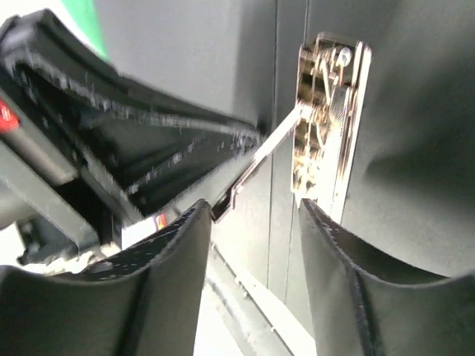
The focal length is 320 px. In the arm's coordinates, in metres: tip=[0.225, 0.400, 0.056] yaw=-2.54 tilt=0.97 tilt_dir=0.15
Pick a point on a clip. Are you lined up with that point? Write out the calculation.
Clip: pixel (329, 117)
Going straight down, the gripper lands at: (307, 181)
Gap right in the image ~ 0.011 m
Gap up in the image ~ 0.039 m
Image right, in the arm's axes = (cos(yaw), sin(yaw)) = (cos(-2.54), sin(-2.54)) = (-0.824, -0.566)
Image up, in the arm's axes = (-sin(yaw), cos(yaw)) = (0.566, -0.824)
Move = gap right * image right + gap up * image up = 0.011 * (-0.824, -0.566) + 0.039 * (0.566, -0.824) = (0.013, -0.038) m
Goal = tip + move = (0.225, 0.400) + (0.013, -0.038) = (0.238, 0.362) m
Length of the move = sqrt(0.013**2 + (-0.038)**2) = 0.040 m
Lined up (within 0.02 m)? 0.040 >= 0.02, so no
